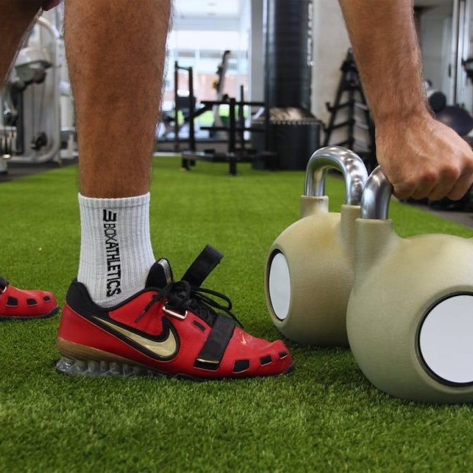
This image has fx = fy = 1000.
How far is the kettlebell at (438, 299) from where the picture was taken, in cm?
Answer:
112 cm.
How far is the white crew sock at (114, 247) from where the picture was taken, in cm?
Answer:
122 cm.
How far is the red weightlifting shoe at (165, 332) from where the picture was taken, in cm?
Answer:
123 cm.
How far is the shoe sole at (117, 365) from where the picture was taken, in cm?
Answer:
125 cm.
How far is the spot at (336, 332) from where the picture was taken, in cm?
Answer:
135 cm.
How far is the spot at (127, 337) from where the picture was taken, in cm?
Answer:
122 cm.
